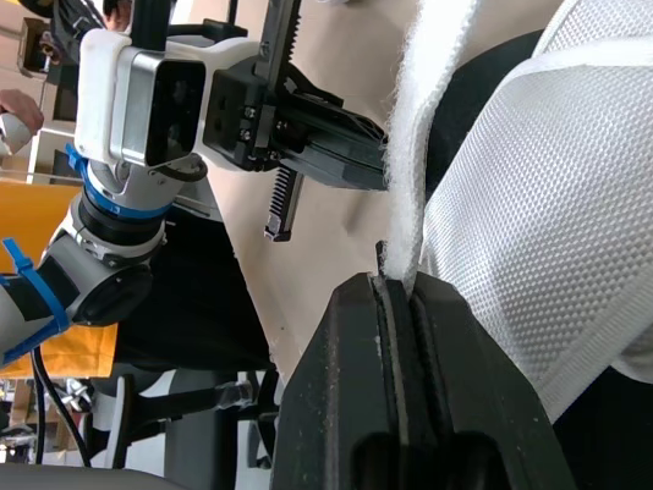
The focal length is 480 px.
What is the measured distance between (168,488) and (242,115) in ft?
0.775

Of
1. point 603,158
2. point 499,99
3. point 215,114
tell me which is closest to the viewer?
point 603,158

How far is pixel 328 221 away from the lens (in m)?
0.286

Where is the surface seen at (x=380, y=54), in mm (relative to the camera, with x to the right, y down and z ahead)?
(31, -109, 268)

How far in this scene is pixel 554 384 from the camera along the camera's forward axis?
110 mm

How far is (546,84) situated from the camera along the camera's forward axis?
136 millimetres

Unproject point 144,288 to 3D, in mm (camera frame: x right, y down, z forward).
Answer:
(-138, 33, 366)

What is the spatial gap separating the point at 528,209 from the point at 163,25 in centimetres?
15.2

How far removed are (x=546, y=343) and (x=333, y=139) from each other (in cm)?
12.6

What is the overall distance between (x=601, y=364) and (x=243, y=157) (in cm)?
16.1

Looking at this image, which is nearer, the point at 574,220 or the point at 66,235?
the point at 574,220

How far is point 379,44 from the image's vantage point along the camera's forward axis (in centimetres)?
27.1

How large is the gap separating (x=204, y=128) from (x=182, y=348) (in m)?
0.717

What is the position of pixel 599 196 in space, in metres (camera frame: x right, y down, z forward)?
(0.064, -0.011, 0.107)

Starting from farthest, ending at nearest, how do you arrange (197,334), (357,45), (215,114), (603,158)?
1. (197,334)
2. (357,45)
3. (215,114)
4. (603,158)

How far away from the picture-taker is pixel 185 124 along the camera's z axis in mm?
202

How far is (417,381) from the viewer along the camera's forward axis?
0.063 meters

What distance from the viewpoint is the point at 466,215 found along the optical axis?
144 millimetres

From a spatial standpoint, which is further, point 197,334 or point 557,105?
point 197,334

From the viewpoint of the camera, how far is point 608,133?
111 millimetres

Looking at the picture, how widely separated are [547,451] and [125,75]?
18.2 centimetres

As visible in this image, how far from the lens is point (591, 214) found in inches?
4.23

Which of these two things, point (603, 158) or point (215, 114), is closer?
point (603, 158)
